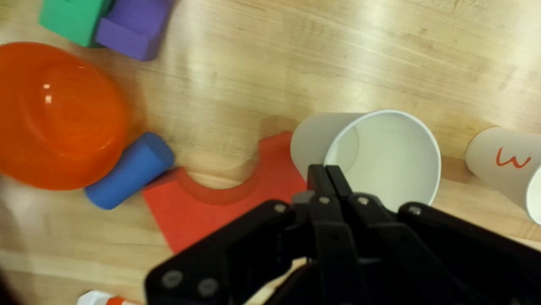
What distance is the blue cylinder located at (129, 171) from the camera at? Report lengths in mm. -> Approximately 271 millimetres.
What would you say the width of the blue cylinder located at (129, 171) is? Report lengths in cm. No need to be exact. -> Approximately 3 centimetres.
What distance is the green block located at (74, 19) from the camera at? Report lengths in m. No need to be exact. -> Approximately 0.23 metres.
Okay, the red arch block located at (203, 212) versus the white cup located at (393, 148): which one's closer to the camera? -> The white cup.
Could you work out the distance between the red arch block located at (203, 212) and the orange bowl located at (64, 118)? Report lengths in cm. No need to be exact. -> Approximately 15 centimetres.
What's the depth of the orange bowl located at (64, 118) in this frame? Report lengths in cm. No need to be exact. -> Approximately 28 centimetres.
